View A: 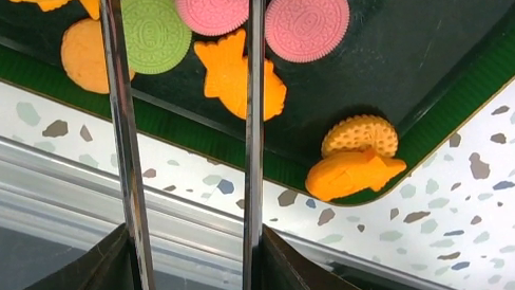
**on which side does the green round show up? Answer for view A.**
Left.

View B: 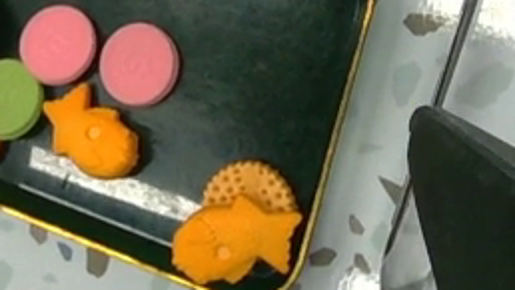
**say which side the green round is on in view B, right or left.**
Left.

